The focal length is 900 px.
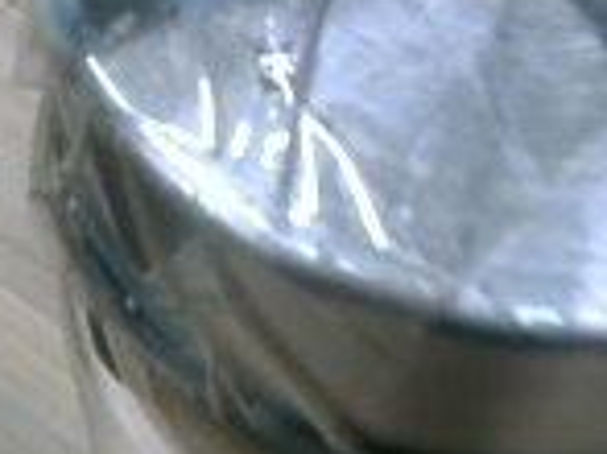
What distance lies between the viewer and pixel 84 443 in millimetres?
139

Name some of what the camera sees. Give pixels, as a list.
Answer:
- jar (443, 212)
- lid (530, 51)

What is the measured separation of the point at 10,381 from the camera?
143 mm

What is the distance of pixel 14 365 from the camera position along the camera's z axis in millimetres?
145

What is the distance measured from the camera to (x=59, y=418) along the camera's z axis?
0.462ft
